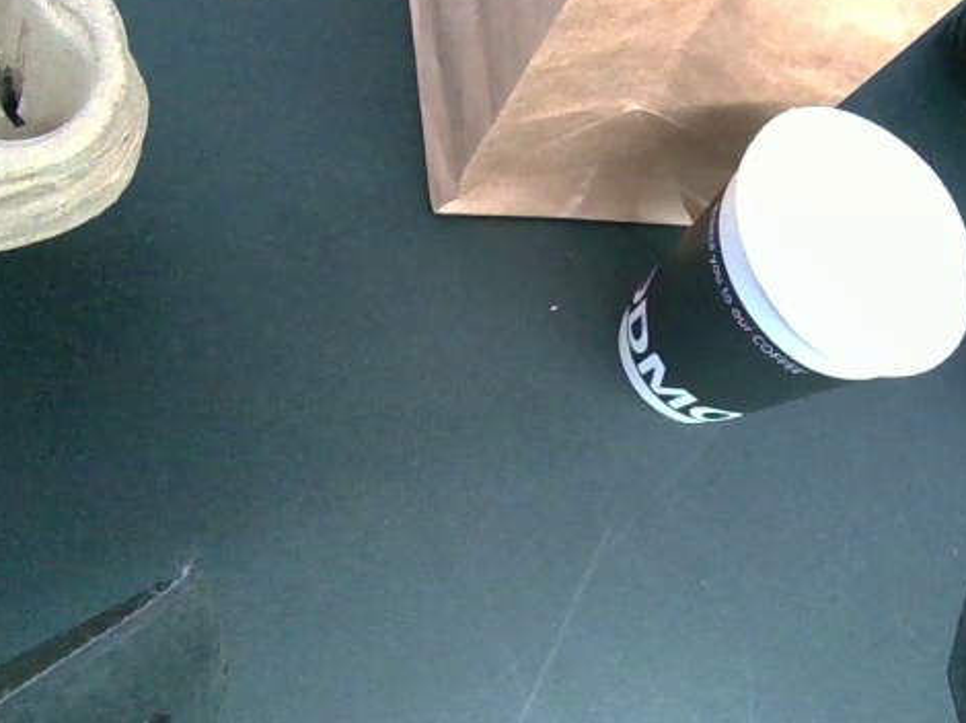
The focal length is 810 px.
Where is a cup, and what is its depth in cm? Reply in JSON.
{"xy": [821, 276], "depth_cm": 23.2}
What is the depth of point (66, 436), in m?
0.236
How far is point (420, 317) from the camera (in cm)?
29.3
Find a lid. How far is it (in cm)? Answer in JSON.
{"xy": [853, 229], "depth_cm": 24.2}
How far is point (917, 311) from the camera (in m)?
0.241
